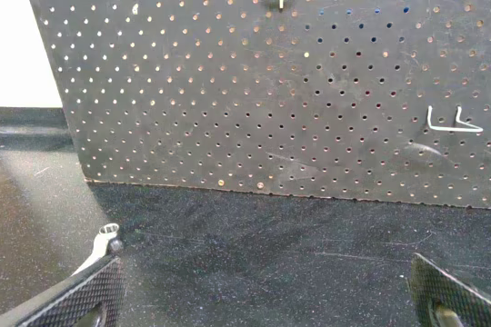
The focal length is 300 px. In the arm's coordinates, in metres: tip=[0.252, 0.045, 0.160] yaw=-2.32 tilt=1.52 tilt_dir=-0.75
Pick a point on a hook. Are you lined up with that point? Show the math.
Hook: pixel (475, 130)
Where the gripper would land if lowered vertically: below the image
Error right in the image ≈ 0.206 m
Error up in the image ≈ 0.225 m
Image right, in the arm's axes = (cos(yaw), sin(yaw)) = (cos(-2.32), sin(-2.32)) = (-0.681, -0.732)
Image up, in the arm's axes = (-sin(yaw), cos(yaw)) = (0.732, -0.681)
Move = error right · image right + error up · image up = 0.206 · (-0.681, -0.732) + 0.225 · (0.732, -0.681) = (0.024, -0.304) m
Target = tip + move = (0.252, 0.045) + (0.024, -0.304) = (0.276, -0.259) m
Length of the move = √(0.024² + (-0.304)²) = 0.305 m
Lined up (within 0.02 m)? 0.305 ≥ 0.02, so no
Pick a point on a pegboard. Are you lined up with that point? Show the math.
Pegboard: pixel (232, 94)
Where the gripper would land if lowered vertically: below the image
Error right in the image ≈ -0.047 m
Error up in the image ≈ 0.259 m
Image right, in the arm's axes = (cos(yaw), sin(yaw)) = (cos(-2.32), sin(-2.32)) = (-0.681, -0.732)
Image up, in the arm's axes = (-sin(yaw), cos(yaw)) = (0.732, -0.681)
Move = error right · image right + error up · image up = -0.047 · (-0.681, -0.732) + 0.259 · (0.732, -0.681) = (0.222, -0.142) m
Target = tip + move = (0.252, 0.045) + (0.222, -0.142) = (0.474, -0.097) m
Length of the move = √(0.222² + (-0.142)²) = 0.264 m
Lined up (within 0.02 m)? 0.264 ≥ 0.02, so no
